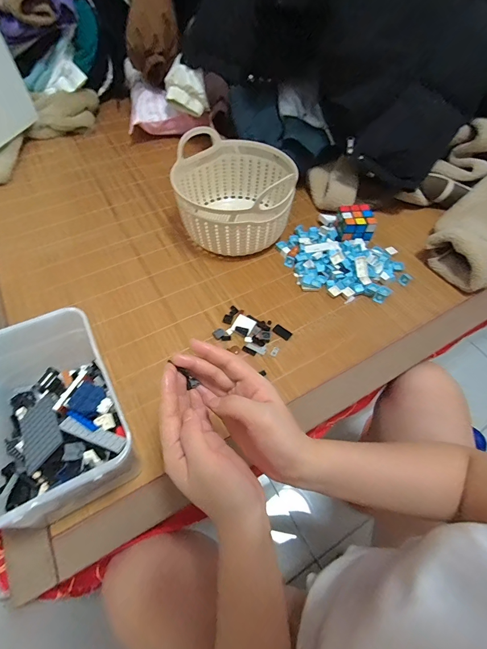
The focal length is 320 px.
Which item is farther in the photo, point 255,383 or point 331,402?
point 331,402

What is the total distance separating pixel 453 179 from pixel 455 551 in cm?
75.9

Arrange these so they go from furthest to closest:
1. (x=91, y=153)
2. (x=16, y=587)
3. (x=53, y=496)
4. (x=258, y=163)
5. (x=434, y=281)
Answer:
(x=91, y=153) > (x=258, y=163) > (x=434, y=281) > (x=16, y=587) > (x=53, y=496)

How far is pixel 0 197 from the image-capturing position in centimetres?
72.3

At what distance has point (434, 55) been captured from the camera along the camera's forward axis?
731 millimetres

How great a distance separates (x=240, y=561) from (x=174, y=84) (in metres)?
0.95

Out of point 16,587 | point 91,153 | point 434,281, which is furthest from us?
point 91,153

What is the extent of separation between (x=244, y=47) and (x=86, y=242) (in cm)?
49.1

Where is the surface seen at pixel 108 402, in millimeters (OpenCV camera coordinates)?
(-151, 87, 360)

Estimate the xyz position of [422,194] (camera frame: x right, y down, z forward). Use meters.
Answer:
(0.394, -0.286, 0.711)

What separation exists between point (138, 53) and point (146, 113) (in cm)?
11.9

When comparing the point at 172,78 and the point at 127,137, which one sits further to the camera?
the point at 127,137

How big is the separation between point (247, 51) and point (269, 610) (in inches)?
33.62

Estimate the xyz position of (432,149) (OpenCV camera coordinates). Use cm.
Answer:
(43.7, -40.5, 74.5)

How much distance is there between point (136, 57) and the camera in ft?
2.53

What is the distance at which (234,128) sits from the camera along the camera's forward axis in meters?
0.73

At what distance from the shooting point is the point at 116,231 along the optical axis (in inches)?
26.88

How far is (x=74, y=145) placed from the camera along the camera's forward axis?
862 mm

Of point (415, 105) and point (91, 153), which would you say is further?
point (91, 153)

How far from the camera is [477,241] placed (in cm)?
57.8

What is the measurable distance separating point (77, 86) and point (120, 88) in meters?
0.17

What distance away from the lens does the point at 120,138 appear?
2.917 feet

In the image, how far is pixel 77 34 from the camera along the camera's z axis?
2.825 ft
